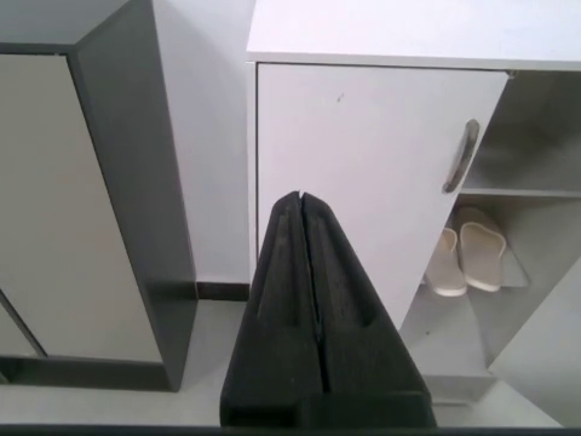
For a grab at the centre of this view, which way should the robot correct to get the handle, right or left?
right

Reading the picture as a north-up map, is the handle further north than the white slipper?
yes

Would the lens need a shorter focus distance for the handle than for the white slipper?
yes

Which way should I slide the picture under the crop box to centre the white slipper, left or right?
left

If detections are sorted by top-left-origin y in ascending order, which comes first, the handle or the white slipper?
the handle

